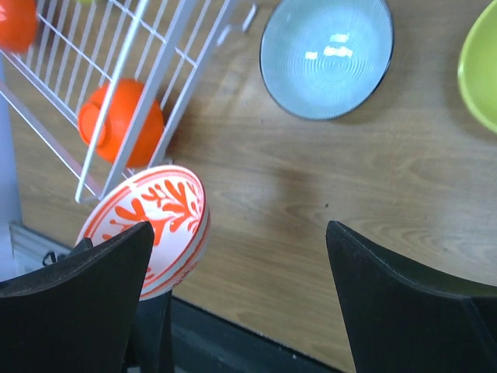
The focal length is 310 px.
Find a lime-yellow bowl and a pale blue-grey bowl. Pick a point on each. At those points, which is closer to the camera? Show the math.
Lime-yellow bowl: pixel (477, 71), depth ≈ 21.8 cm
Pale blue-grey bowl: pixel (327, 50), depth ≈ 28.1 cm
Comparison: 21.8 < 28.1
Closer to the camera: lime-yellow bowl
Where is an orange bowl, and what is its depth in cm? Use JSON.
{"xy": [130, 88], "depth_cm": 34.8}
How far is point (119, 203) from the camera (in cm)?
26.8
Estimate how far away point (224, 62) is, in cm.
35.9
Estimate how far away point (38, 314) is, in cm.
7.0
